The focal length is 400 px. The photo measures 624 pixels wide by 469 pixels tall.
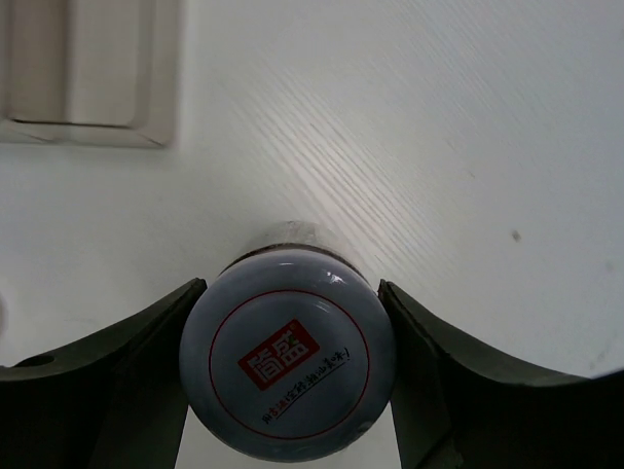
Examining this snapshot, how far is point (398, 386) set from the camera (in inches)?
4.52

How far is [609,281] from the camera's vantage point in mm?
297

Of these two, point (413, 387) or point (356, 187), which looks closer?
point (413, 387)

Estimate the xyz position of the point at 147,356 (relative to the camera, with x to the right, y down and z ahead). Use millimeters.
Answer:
(-38, 28, 91)

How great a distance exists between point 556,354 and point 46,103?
0.392m

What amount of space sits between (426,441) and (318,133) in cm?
23.4

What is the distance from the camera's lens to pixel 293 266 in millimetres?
101

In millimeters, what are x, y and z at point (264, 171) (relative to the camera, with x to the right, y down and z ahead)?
(-34, -45, 289)

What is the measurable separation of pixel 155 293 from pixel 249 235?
8.0cm

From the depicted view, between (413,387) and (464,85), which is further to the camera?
(464,85)

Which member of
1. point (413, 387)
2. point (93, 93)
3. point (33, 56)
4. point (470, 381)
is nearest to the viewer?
point (470, 381)

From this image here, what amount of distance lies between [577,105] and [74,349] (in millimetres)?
342

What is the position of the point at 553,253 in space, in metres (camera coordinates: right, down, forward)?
(0.178, 0.014, 0.295)

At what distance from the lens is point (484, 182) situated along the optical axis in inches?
11.53

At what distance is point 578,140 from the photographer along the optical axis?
29.3cm

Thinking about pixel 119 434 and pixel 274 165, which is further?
pixel 274 165

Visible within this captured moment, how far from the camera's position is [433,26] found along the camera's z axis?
0.950 ft

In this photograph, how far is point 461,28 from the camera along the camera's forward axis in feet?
0.951

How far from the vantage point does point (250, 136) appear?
28.9 cm

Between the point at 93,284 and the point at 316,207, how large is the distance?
0.171m

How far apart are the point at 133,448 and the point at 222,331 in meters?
0.031

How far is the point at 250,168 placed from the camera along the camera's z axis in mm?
289

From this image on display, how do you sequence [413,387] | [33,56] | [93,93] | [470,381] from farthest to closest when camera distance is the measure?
[93,93]
[33,56]
[413,387]
[470,381]
